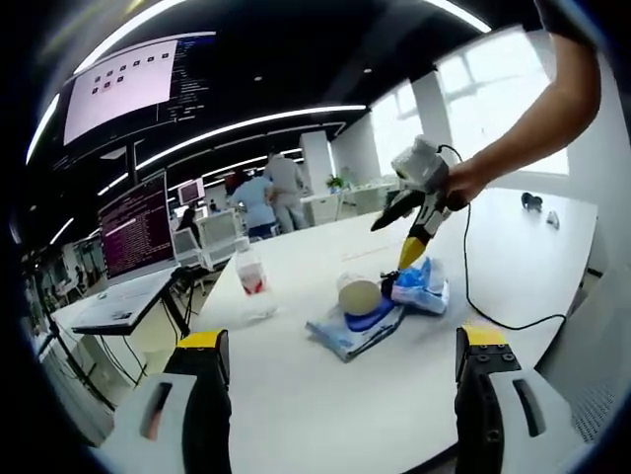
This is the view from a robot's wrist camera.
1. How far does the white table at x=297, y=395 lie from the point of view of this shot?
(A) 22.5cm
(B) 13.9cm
A
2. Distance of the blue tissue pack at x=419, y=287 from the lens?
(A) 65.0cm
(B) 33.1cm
B
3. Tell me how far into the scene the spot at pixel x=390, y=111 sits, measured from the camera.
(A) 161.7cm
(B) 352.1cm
B
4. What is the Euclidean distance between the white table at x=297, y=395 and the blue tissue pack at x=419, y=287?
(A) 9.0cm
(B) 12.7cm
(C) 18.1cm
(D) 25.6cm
D
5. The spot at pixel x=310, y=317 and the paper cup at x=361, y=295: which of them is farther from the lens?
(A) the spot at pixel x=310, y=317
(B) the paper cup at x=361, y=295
A
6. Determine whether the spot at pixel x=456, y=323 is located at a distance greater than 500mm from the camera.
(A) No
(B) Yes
A
